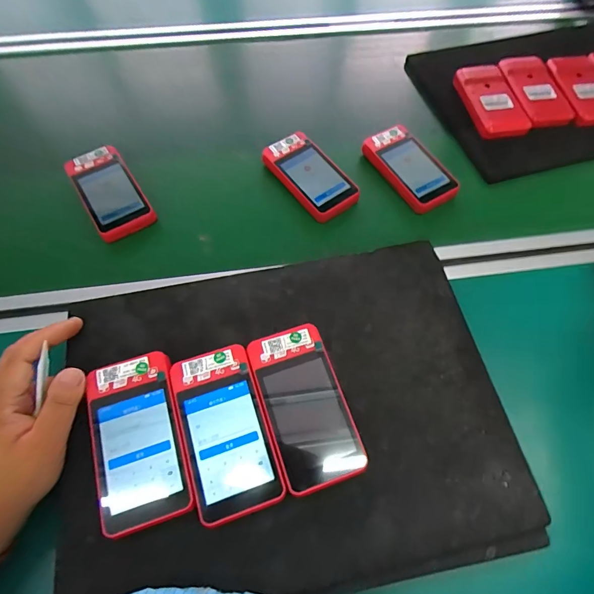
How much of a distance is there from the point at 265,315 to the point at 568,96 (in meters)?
0.513

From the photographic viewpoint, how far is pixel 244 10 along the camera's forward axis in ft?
5.334

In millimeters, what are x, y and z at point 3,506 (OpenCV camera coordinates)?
(-205, 146, 259)

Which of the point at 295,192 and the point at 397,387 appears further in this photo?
the point at 295,192

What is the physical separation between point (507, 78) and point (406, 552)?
581mm

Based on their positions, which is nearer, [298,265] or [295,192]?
[298,265]

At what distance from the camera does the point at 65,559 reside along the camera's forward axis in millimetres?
258

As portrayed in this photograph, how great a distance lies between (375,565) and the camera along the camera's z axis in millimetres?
259

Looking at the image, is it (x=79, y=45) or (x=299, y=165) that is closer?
(x=299, y=165)

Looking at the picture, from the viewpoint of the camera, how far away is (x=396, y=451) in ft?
0.942

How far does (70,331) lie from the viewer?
0.305m

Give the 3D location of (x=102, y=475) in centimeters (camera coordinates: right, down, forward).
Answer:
(-13.7, 12.6, 26.3)

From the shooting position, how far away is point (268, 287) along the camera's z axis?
34.8 centimetres

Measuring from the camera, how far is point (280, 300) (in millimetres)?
342

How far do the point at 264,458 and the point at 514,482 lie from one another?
188 millimetres

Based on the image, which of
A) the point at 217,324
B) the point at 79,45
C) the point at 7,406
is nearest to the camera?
the point at 7,406

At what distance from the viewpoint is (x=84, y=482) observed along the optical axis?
272 mm

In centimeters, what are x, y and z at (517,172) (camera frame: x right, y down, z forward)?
(27.6, -15.6, 46.7)

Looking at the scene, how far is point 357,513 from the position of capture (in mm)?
269

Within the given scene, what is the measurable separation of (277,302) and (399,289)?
0.375 feet

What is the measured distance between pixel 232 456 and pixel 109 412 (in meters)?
0.100

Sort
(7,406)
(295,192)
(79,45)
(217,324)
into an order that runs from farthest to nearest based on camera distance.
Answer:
(79,45) > (295,192) > (217,324) > (7,406)

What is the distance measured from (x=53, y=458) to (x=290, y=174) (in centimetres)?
35.4
